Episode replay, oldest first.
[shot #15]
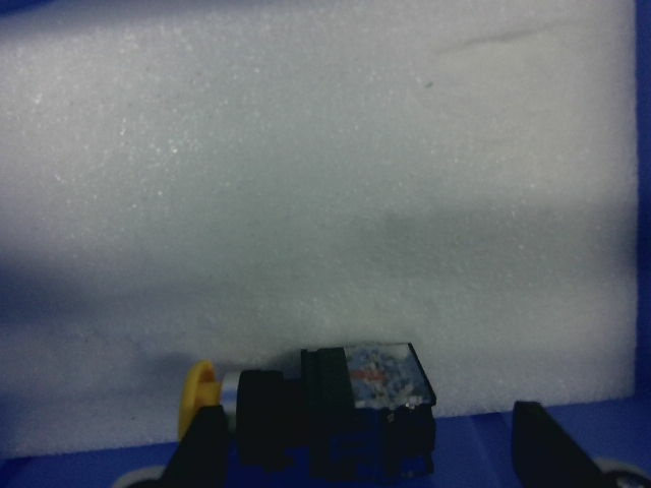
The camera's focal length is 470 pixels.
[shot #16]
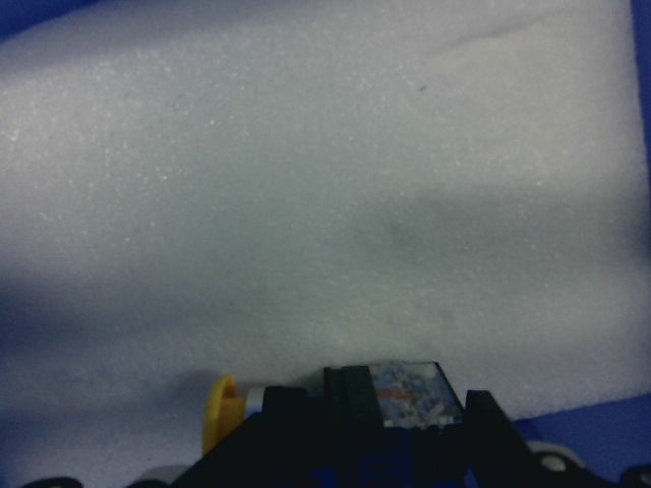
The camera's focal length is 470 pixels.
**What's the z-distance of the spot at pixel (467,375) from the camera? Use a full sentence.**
Measured from the camera, the spot at pixel (467,375) is 16.5 cm away.

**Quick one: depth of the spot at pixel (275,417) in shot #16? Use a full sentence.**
Relative to the camera, the spot at pixel (275,417) in shot #16 sits at a depth of 13.6 cm.

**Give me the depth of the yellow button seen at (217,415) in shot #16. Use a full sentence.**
Measured from the camera, the yellow button seen at (217,415) in shot #16 is 14.3 cm away.

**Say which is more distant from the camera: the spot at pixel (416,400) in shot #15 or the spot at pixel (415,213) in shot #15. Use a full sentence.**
Given the spot at pixel (416,400) in shot #15 and the spot at pixel (415,213) in shot #15, the farther one from the lens is the spot at pixel (415,213) in shot #15.

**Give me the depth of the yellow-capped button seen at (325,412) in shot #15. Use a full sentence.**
In camera coordinates, the yellow-capped button seen at (325,412) in shot #15 has a depth of 13.9 cm.

